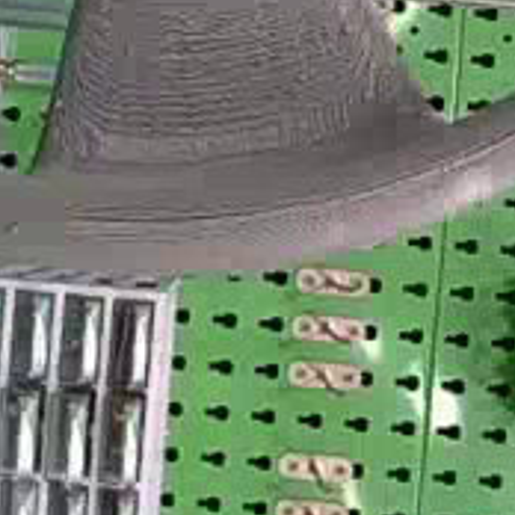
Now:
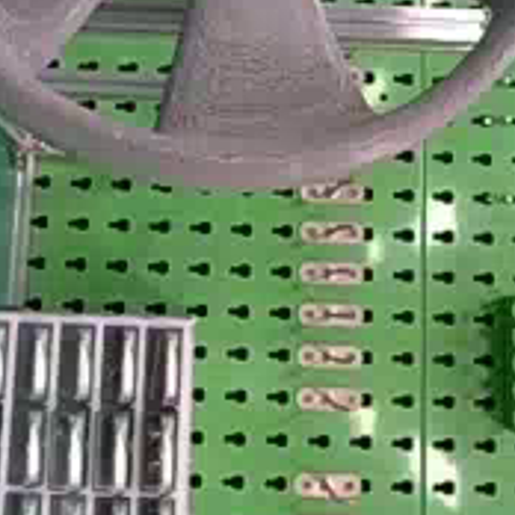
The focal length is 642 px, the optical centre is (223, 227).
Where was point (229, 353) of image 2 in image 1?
[215, 319]
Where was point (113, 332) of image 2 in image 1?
[75, 302]
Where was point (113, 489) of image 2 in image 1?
[68, 479]
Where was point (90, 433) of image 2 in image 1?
[44, 415]
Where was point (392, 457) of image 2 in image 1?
[390, 442]
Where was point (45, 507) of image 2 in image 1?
out of view
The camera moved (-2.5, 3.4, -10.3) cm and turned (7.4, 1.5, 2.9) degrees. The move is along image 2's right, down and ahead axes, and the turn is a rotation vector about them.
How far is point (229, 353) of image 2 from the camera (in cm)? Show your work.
Same point in image 1: (215, 319)
Lens distortion: small
Without the rotation = (215, 319) rotated by (-7.4, -1.5, -2.9) degrees = (205, 406)
Parallax in y = 406 - 353 = 53 px
Pixels from centre = 406 - 227 = 179 px
Depth = (focal length * move down - pixels from centre * move ahead) / parallax = (642 * 3.4 - 179 * (-10.3)) / 53 = (2182.8 - (-1843.7)) / 53 = 4026.5 / 53 = 76.0 cm
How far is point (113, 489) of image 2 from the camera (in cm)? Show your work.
Same point in image 1: (68, 479)
Lens distortion: small
Without the rotation = (68, 479) rotated by (-7.4, -1.5, -2.9) degrees = (56, 591)
Parallax in y = 591 - 489 = 102 px
Pixels from centre = 591 - 227 = 364 px
Depth = (focal length * move down - pixels from centre * move ahead) / parallax = (642 * 3.4 - 364 * (-10.3)) / 102 = (2182.8 - (-3749.2)) / 102 = 5932 / 102 = 58.2 cm
